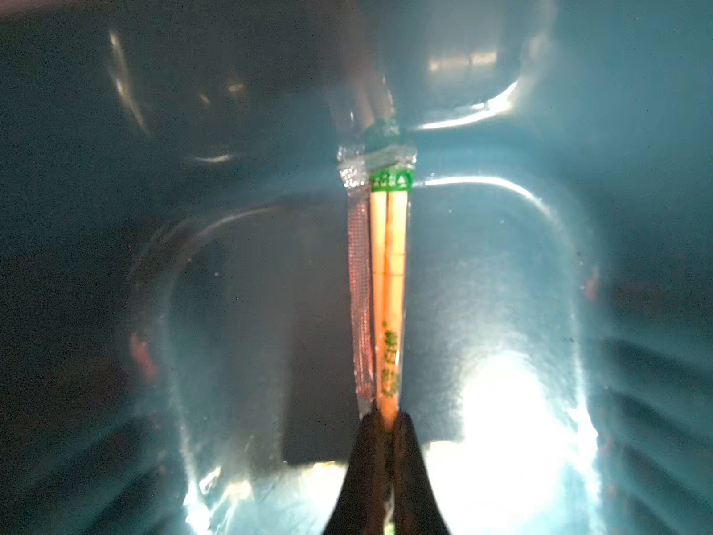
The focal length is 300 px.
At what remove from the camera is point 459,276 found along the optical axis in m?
0.085

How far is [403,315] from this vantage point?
3.40 inches

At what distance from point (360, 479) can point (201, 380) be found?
0.183 ft

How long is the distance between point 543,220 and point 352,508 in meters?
0.080

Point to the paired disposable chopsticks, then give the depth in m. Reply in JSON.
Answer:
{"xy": [388, 259], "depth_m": 0.082}

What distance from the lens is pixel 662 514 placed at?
0.282ft

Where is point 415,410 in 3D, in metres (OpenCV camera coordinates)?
(0.019, 0.041, 0.092)

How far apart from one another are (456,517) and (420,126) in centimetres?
11.2

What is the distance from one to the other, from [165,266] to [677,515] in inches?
6.55

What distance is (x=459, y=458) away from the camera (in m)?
0.093

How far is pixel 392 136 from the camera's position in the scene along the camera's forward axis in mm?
77

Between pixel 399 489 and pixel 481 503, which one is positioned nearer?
pixel 399 489

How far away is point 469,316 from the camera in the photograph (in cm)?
8.7

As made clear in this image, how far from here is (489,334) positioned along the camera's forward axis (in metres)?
0.087

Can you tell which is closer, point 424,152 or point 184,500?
point 424,152

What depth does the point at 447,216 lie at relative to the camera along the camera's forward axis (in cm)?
8.2

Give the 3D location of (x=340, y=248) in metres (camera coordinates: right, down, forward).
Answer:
(-0.004, -0.005, 0.087)
